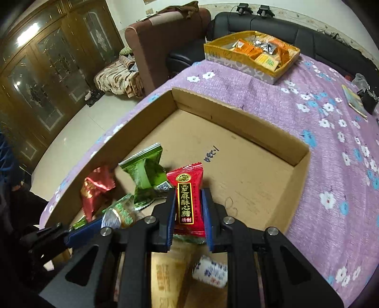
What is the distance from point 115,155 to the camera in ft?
0.588

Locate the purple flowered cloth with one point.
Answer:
(331,142)

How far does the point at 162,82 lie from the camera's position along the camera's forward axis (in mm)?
1187

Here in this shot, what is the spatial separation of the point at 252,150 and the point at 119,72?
1886mm

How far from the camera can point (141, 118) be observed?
189mm

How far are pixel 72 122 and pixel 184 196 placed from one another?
9.222ft

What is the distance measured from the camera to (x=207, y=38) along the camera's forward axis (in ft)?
3.550

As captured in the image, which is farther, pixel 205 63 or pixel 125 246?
pixel 205 63

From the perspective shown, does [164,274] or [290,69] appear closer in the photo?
[164,274]

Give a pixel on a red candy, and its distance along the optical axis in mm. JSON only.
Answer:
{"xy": [187, 190], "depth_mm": 118}

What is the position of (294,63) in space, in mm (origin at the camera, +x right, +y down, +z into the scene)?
(295, -259, 262)

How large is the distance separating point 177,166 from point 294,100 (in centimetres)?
22.6

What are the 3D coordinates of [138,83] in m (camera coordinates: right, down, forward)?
(-0.495, -0.720, 1.243)

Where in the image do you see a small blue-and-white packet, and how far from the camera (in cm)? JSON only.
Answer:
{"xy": [211, 272], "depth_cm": 8.9}

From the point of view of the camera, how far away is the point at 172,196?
0.346 feet

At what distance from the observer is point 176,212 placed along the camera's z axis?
106mm

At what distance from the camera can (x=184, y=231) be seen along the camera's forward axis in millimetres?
101

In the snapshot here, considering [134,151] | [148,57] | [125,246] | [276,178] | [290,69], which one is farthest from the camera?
[148,57]

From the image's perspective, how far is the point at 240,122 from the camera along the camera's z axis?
15.8 centimetres

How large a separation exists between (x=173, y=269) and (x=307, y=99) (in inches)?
12.62
